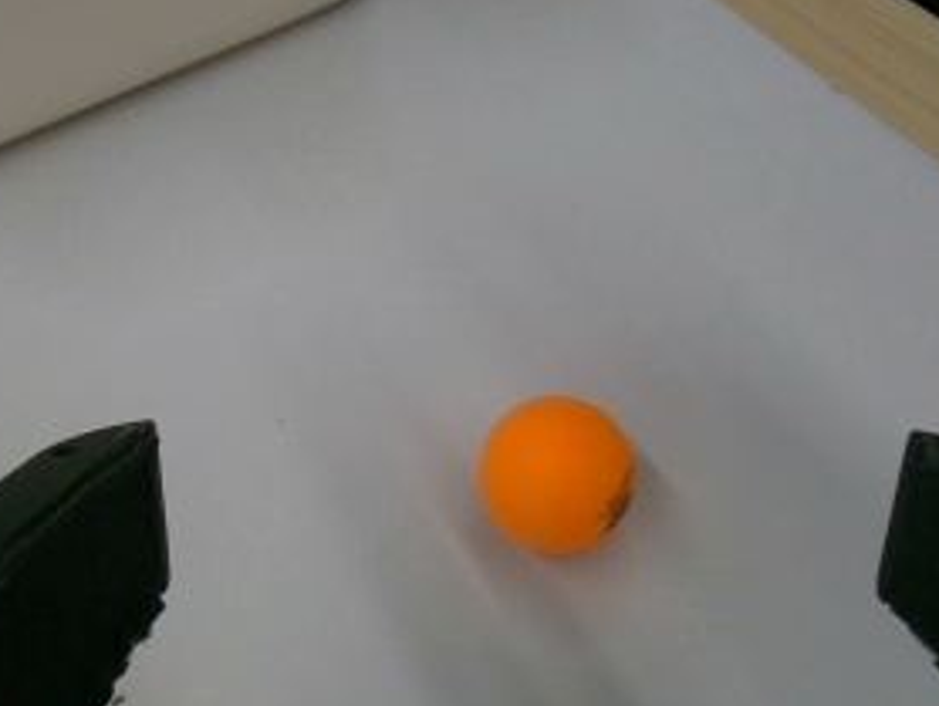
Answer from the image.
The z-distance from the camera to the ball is 17.4 cm.
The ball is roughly 3.8 cm across.
